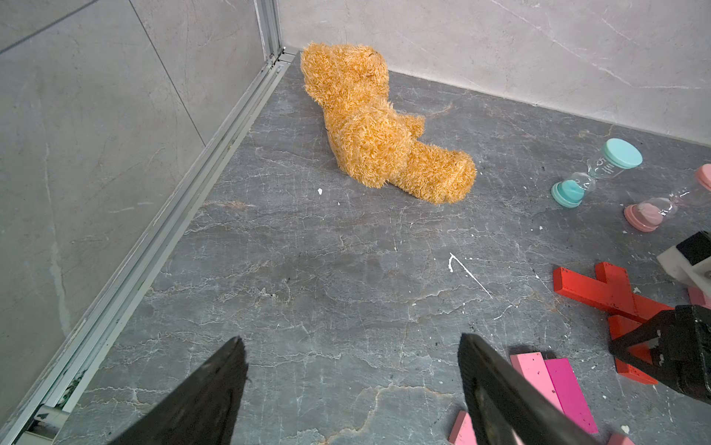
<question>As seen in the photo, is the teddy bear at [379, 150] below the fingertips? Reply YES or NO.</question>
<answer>NO</answer>
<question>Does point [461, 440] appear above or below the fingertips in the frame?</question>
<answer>below</answer>
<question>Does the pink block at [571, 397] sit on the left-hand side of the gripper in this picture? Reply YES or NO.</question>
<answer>NO</answer>
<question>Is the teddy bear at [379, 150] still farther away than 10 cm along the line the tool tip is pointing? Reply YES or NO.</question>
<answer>YES</answer>
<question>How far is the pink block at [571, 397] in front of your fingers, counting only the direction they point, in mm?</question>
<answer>81</answer>
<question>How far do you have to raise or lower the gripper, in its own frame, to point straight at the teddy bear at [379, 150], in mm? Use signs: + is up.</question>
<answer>36</answer>
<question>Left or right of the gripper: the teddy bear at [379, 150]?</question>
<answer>right</answer>
